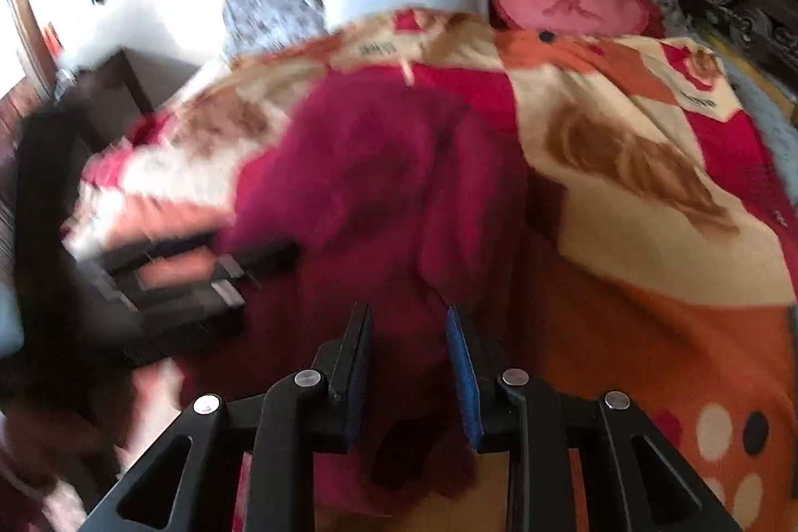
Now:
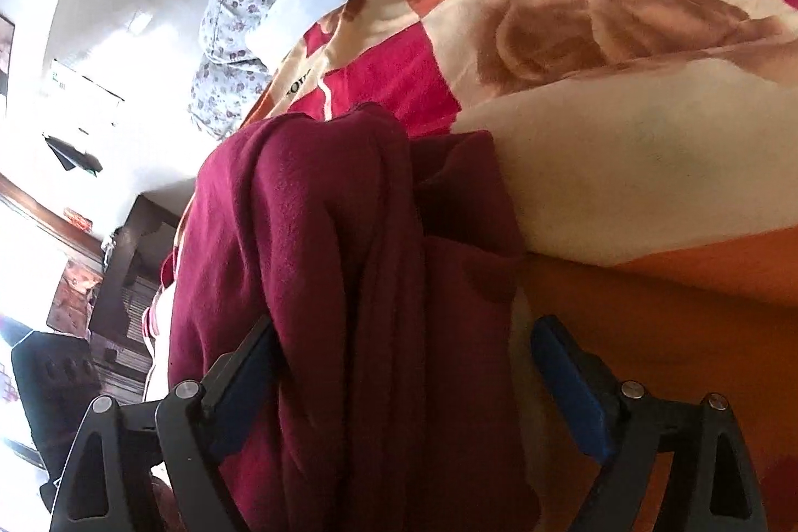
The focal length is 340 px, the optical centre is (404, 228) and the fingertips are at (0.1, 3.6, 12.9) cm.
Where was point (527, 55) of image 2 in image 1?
[575, 148]
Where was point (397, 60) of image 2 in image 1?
[486, 95]
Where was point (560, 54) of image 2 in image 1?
[594, 159]
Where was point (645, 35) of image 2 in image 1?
[647, 178]
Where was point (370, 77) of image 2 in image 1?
[459, 93]
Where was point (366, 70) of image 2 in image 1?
[457, 85]
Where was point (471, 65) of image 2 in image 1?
[541, 133]
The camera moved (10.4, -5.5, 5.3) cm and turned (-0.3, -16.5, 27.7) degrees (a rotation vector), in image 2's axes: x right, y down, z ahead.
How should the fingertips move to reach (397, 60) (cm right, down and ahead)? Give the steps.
Same point in image 1: (486, 95)
Lens distortion: small
With the camera's turn undone = (486, 95) rotated by (0.3, 16.5, -27.7) degrees = (514, 32)
Shift in x = 514 - 397 = 117 px
Pixels from centre = 514 - 404 = 110 px
Depth = (focal length * move right - pixels from centre * move ahead) / shift = (340 * 10.4 - 110 * 5.3) / 117 = (3536 - 583) / 117 = 2953 / 117 = 25.2 cm
Right of the camera ≈ -0.5 cm
Down from the camera ≈ -13.6 cm
Offset = (right, down, depth) - fingertips = (-0.5, -13.6, 25.2) - (0.1, 3.6, 12.9) = (-0.6, -17.2, 12.3) cm
Is that point where the fingertips would close? no
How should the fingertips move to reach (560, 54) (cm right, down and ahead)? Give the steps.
Same point in image 1: (594, 159)
Lens distortion: too large to triangulate
Depth ≈ 16.7 cm
Right of the camera ≈ 9.3 cm
Down from the camera ≈ -10.4 cm
Offset = (right, down, depth) - fingertips = (9.3, -10.4, 16.7) - (0.1, 3.6, 12.9) = (9.2, -14.0, 3.8) cm
Is that point where the fingertips would close? no
